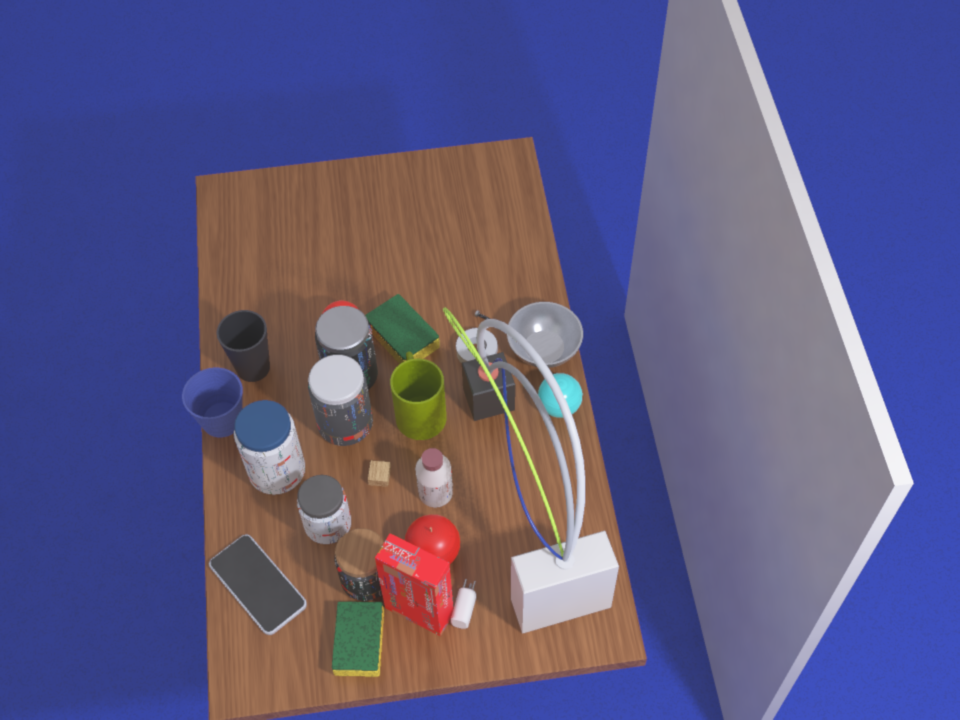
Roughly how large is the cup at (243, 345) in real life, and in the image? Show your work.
Real size ≈ 10.9 cm
Opposite edges: (240, 310), (246, 380)
Size in the image = sqrt((246 - 240)^2 + (380 - 310)^2) = 70 px
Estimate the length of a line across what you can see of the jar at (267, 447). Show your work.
Real size ≈ 8.1 cm
Opposite edges: (241, 456), (297, 437)
Size in the image = sqrt((297 - 241)^2 + (456 - 437)^2) = 59 px
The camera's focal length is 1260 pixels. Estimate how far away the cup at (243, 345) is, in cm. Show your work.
Depth = focal length * real size / size in the image = 1260 * 10.9 / 70 = 196.2 cm
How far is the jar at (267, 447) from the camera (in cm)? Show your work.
Depth = focal length * real size / size in the image = 1260 * 8.1 / 59 = 173.0 cm
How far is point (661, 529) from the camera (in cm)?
249.5
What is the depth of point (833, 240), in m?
2.88
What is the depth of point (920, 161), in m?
3.00
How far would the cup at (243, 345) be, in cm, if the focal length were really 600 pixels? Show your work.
Depth = focal length * real size / size in the image = 600 * 10.9 / 70 = 93.4 cm
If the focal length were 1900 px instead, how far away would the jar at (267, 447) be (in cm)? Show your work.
Depth = focal length * real size / size in the image = 1900 * 8.1 / 59 = 260.8 cm
